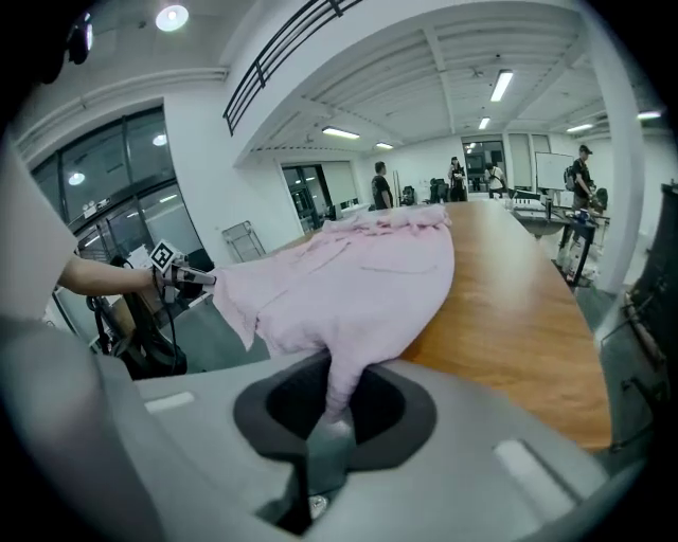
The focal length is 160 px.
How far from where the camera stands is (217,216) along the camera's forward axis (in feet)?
8.834

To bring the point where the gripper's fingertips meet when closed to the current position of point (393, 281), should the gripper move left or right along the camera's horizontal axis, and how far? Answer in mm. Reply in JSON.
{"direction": "right", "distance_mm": 91}

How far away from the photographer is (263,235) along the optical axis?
3.484 meters

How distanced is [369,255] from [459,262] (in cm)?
18.9

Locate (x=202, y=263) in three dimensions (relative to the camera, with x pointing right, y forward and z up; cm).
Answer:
(-277.8, 262.4, 15.6)

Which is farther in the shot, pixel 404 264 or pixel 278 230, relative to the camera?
pixel 278 230

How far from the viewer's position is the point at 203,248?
8.694ft

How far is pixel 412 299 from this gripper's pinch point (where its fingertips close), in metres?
0.137

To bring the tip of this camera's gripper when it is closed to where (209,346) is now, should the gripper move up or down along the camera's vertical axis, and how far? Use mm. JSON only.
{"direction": "down", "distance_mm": 821}

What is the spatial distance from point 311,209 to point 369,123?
116.30 inches

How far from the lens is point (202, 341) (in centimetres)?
153.4

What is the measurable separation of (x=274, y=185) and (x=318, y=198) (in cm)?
177.1

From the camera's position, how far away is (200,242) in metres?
2.601

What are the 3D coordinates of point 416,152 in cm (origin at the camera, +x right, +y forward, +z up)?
(292.5, 498.1, 454.7)

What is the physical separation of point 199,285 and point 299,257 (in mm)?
303

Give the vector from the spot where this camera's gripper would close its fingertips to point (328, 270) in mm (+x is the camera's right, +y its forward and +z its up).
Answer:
(-19, 241, 54)

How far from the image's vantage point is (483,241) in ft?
0.947

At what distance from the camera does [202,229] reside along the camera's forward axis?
252.1cm

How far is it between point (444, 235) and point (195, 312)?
3674 mm

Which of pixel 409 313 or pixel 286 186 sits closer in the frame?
pixel 409 313

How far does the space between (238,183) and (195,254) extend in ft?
5.788

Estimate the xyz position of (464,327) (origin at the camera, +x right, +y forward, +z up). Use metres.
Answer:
(0.135, 0.143, -0.062)

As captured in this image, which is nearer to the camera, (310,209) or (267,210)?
(267,210)

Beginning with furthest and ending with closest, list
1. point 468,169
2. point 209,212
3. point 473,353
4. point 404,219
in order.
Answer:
point 468,169
point 209,212
point 404,219
point 473,353

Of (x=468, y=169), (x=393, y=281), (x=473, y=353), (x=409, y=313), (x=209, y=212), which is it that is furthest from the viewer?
(x=468, y=169)

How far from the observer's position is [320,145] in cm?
408.7

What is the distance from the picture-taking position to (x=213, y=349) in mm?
1365
